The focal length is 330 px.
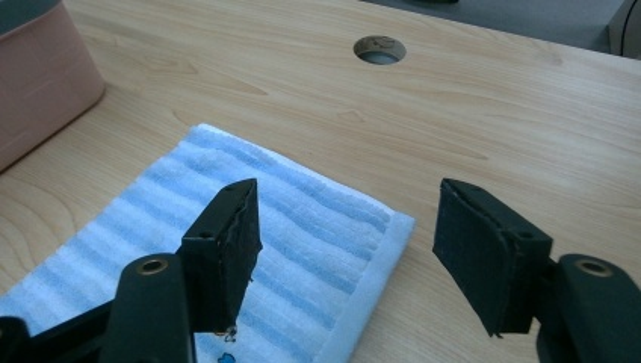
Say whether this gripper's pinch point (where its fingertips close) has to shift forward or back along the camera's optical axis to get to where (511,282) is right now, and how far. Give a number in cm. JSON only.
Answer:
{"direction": "back", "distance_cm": 4.4}

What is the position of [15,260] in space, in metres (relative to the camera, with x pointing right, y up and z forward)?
(-0.172, -0.045, 0.185)

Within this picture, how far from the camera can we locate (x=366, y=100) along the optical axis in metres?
0.264

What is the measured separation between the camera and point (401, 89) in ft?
0.895

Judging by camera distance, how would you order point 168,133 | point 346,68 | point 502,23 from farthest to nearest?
point 502,23 > point 346,68 > point 168,133

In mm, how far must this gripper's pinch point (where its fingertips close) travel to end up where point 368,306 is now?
63

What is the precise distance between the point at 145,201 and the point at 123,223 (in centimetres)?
1.6

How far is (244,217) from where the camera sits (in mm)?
85

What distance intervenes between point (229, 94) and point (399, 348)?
0.725 feet

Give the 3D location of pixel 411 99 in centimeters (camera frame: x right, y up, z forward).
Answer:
(7.4, 6.6, 26.6)

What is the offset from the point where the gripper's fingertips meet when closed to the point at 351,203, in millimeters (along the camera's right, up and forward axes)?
(9, -6, 68)

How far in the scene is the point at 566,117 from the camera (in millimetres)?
252

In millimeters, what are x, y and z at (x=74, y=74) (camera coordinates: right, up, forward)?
(-178, 77, 237)

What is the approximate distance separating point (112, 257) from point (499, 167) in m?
0.242

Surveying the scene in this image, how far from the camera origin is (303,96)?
0.268m

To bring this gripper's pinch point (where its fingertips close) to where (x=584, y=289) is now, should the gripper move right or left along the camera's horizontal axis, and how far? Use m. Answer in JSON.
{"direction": "right", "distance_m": 0.038}

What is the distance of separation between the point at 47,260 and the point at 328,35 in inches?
11.21

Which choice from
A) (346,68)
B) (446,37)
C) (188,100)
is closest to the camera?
(188,100)

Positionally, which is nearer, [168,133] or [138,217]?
[138,217]

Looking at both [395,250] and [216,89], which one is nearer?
[395,250]

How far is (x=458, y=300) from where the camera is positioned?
169mm

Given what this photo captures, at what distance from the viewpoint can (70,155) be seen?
0.232 metres

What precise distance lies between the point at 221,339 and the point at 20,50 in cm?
21.3

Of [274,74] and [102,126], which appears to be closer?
[102,126]

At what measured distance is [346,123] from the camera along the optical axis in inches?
9.81

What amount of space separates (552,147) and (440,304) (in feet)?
0.495

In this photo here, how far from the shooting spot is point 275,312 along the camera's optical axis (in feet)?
0.502
